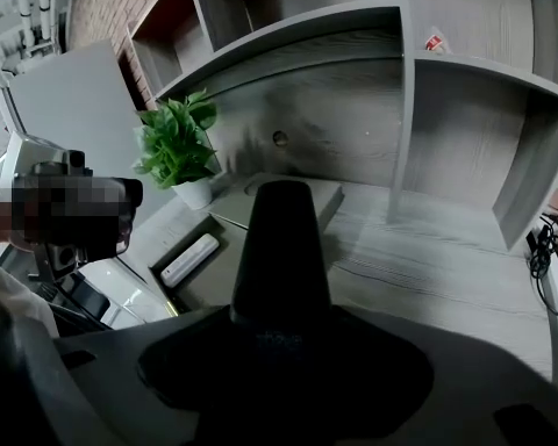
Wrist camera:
Point x=438, y=261 from the potted plant located at x=179, y=142, distance? Use a full sentence. The actual distance between point x=438, y=261 and the potted plant located at x=179, y=142 is close to 0.527 meters.
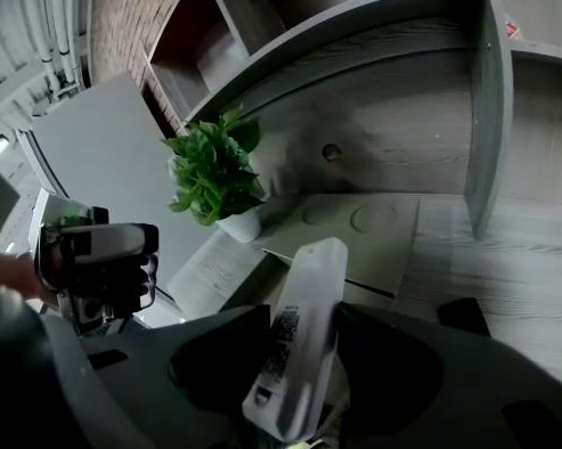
The white remote control located at x=310, y=287 from the plant located at x=213, y=173, distance? Use a full sentence. The actual distance between the white remote control located at x=310, y=287 and the plant located at x=213, y=173 is close to 0.248 meters.
